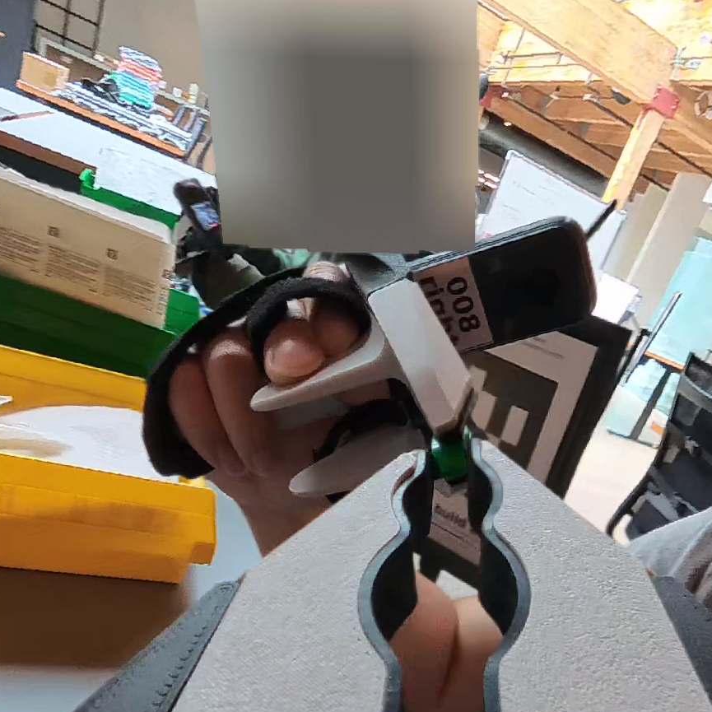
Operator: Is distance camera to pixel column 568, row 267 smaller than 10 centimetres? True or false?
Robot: False
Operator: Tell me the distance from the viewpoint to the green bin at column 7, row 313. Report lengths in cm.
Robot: 82.1 centimetres
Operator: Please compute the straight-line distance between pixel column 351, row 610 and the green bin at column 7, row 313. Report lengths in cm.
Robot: 82.5 centimetres
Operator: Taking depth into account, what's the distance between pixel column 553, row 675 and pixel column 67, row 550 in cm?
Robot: 53.2 centimetres
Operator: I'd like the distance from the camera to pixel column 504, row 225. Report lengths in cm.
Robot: 395.5 centimetres
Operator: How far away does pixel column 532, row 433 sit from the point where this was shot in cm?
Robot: 63.4 centimetres
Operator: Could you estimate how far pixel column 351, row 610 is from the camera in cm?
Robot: 8.5 centimetres
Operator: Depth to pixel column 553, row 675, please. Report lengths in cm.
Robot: 7.0 centimetres
